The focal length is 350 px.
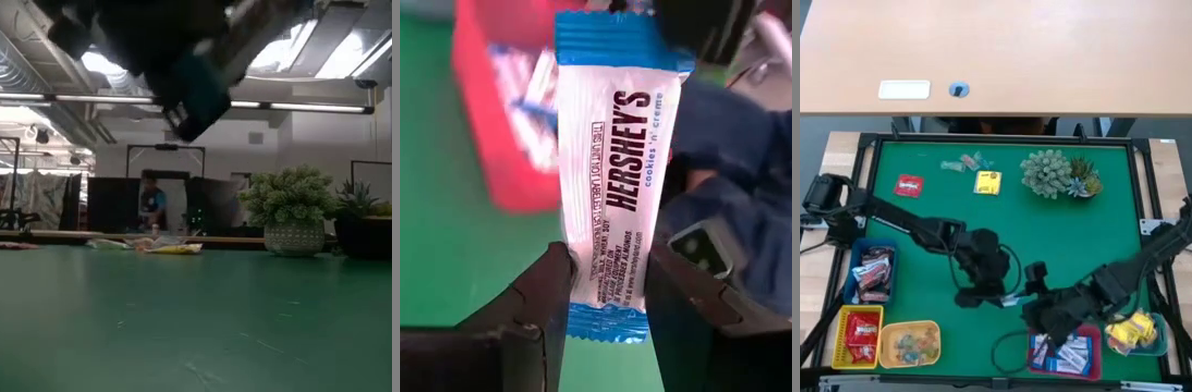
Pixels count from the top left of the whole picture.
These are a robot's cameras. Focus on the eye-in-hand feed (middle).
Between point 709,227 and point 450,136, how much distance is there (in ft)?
0.68

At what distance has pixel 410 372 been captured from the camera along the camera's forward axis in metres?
0.04

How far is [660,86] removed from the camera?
0.278 feet

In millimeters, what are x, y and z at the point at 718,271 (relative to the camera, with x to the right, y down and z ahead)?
(92, 57, 276)

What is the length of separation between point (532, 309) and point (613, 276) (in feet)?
0.14

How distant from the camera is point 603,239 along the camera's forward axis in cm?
9.9

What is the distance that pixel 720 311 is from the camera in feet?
0.22

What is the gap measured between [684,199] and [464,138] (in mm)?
461

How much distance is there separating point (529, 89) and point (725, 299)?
0.26 meters

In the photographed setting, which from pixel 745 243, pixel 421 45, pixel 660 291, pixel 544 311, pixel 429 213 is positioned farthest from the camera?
pixel 745 243

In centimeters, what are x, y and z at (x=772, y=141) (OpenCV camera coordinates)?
(36.0, -11.3, 76.6)

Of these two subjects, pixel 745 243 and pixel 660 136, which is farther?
pixel 745 243

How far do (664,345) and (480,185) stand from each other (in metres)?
0.20

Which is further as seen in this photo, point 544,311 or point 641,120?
point 641,120

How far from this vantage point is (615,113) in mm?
88

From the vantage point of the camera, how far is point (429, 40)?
0.29 m

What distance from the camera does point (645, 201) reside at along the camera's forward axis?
0.314 ft

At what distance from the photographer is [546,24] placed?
1.074ft

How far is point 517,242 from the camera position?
242mm

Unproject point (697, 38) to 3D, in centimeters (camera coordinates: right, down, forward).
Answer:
(1.9, -3.0, 6.8)

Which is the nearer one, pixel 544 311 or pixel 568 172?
pixel 544 311

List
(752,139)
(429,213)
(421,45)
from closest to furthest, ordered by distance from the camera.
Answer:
(429,213) < (421,45) < (752,139)

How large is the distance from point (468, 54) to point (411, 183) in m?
0.10
